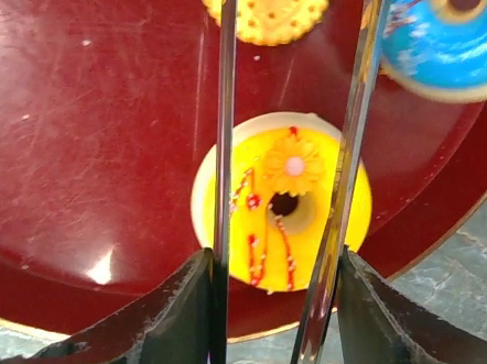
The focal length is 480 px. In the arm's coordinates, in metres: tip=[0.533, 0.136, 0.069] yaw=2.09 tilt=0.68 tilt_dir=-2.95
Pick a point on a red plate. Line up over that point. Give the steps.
Red plate: pixel (6, 185)
Spot straight below the gripper: (261, 239)
Error right in the image ≈ -0.089 m
Error up in the image ≈ 0.018 m
Image right, in the arm's axes = (cos(yaw), sin(yaw)) = (cos(2.09), sin(2.09)) = (-0.496, 0.868)
Image up, in the arm's axes = (-sin(yaw), cos(yaw)) = (-0.868, -0.496)
Move = error right * image right + error up * image up = -0.089 * (-0.496, 0.868) + 0.018 * (-0.868, -0.496) = (0.029, -0.086) m
New position = tip + move = (0.533, 0.136) + (0.029, -0.086) = (0.562, 0.050) m
Distance to move = sqrt(0.029^2 + (-0.086)^2) = 0.091 m
Lined up already (within 0.02 m)? 0.091 >= 0.02, so no
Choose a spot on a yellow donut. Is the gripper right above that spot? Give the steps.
Yellow donut: pixel (284, 154)
Spot straight below the gripper: (261, 239)
Error right in the image ≈ 0.007 m
Error up in the image ≈ 0.031 m
Image right, in the arm's axes = (cos(yaw), sin(yaw)) = (cos(2.09), sin(2.09)) = (-0.496, 0.868)
Image up, in the arm's axes = (-sin(yaw), cos(yaw)) = (-0.868, -0.496)
Move = error right * image right + error up * image up = 0.007 * (-0.496, 0.868) + 0.031 * (-0.868, -0.496) = (-0.030, -0.009) m
New position = tip + move = (0.533, 0.136) + (-0.030, -0.009) = (0.503, 0.127) m
Distance to move = sqrt((-0.030)^2 + (-0.009)^2) = 0.031 m
Lined up (within 0.02 m)? 0.031 >= 0.02, so no
